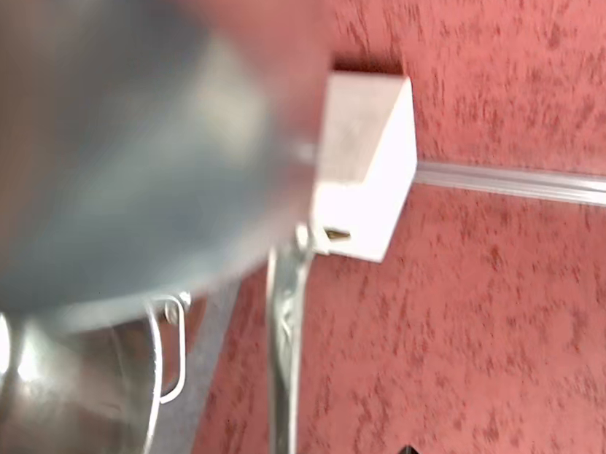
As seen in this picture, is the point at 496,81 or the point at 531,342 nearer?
the point at 496,81

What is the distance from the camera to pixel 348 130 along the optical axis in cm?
69.0

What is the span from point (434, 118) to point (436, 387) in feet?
1.421

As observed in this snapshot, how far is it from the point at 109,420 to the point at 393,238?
666mm

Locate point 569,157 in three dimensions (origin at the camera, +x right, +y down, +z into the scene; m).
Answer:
(0.450, -0.114, 0.847)

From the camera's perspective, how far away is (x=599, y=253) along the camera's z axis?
87.4cm

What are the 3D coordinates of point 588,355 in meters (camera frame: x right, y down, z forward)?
(0.461, 0.193, 0.828)

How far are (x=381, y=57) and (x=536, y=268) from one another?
45.6 cm

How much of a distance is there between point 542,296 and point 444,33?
47.2 cm

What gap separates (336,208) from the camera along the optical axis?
702mm

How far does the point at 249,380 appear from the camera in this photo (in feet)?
3.111

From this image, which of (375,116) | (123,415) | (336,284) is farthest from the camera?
(336,284)

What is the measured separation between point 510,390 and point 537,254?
0.229 meters

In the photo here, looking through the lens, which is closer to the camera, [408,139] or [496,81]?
[496,81]

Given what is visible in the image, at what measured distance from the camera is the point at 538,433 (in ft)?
2.654

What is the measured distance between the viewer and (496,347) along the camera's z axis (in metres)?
0.866

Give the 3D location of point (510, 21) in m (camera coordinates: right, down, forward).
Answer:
(0.256, -0.240, 0.610)

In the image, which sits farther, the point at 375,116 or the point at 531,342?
the point at 531,342

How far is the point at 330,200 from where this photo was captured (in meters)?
0.687

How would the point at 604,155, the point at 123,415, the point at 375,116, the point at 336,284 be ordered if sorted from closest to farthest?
the point at 123,415 → the point at 375,116 → the point at 604,155 → the point at 336,284

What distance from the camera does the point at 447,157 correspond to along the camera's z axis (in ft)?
3.116

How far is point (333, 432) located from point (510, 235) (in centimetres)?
46.3

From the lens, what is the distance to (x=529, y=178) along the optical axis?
927mm
